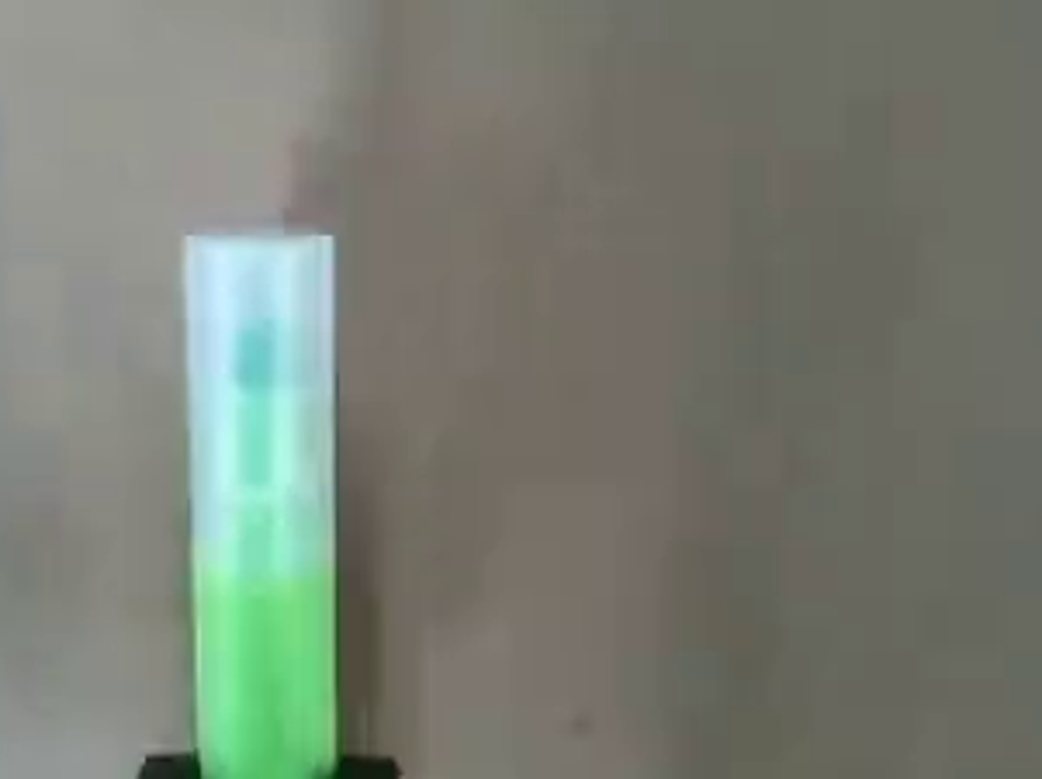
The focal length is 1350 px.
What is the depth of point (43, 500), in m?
0.193
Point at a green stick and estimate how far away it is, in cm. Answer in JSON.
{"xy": [261, 586], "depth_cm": 14.7}
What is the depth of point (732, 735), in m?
0.200
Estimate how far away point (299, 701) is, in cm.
14.9
